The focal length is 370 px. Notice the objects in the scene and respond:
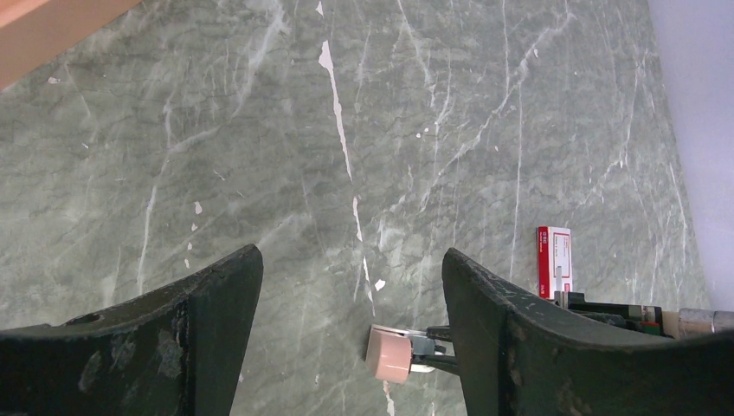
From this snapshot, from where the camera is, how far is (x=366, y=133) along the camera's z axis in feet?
0.90

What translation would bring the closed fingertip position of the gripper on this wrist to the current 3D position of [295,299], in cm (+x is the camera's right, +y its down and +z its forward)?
(-3.7, 3.7, 8.1)

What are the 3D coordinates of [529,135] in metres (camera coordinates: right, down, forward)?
(0.165, -0.076, 0.377)

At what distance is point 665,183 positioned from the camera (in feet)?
1.77

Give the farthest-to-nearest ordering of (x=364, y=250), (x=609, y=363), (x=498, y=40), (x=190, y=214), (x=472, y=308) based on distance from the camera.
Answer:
1. (x=498, y=40)
2. (x=364, y=250)
3. (x=190, y=214)
4. (x=472, y=308)
5. (x=609, y=363)

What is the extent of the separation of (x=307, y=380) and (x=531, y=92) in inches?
13.72

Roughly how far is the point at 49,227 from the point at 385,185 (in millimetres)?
194

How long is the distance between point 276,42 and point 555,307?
0.23 m

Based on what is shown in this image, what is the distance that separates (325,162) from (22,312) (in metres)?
0.17

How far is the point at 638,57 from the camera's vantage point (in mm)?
543

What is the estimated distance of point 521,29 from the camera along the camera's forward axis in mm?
394

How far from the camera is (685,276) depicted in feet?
1.76

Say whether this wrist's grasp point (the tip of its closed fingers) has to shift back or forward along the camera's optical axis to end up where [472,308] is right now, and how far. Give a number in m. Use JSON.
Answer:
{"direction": "back", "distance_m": 0.043}

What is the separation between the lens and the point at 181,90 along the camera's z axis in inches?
8.27

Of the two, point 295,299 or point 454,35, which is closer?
point 295,299

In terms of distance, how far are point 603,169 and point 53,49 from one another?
0.52 meters

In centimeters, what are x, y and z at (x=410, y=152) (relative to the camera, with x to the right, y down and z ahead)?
(3.5, -4.5, 29.3)

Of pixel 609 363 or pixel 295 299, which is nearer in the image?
pixel 609 363

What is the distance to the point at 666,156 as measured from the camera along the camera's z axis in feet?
1.82

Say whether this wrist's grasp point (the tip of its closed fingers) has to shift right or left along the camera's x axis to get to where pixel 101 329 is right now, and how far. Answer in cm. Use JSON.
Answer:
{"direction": "left", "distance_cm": 4.2}

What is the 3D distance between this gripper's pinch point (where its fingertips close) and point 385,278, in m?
0.12

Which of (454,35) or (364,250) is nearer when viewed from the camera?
(364,250)

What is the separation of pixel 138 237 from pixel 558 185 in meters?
0.38

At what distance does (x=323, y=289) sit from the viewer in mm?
240

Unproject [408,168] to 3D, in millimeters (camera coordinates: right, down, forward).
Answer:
(32, -32, 289)

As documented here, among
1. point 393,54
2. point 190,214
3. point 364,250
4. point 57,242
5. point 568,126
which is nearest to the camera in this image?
point 57,242

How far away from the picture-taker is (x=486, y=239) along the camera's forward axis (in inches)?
12.83
